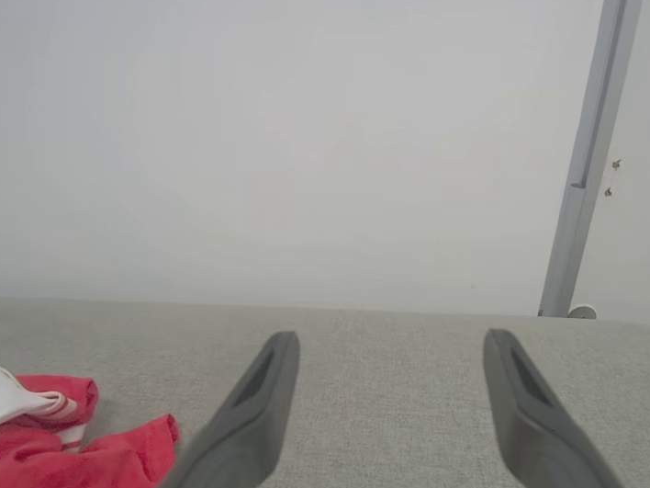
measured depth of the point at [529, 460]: 7.3 cm
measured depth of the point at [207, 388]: 35.0 cm
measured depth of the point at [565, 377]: 35.2 cm
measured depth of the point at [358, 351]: 39.0 cm
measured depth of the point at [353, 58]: 53.1 cm
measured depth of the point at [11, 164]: 62.5 cm
